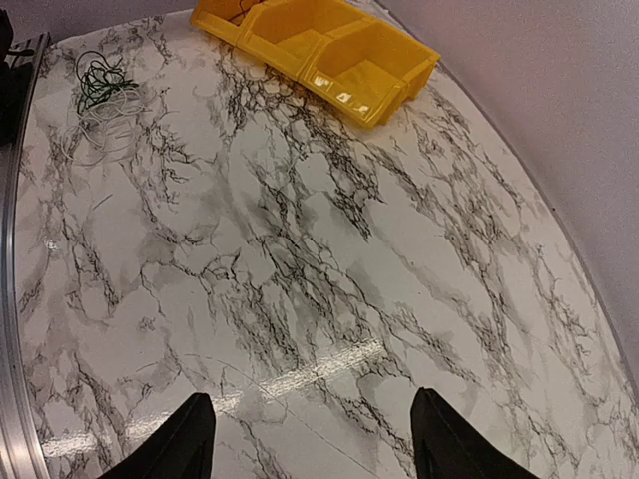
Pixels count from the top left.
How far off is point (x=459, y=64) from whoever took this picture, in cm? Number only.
55.6

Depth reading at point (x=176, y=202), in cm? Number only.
34.5

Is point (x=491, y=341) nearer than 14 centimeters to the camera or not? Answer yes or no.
No.

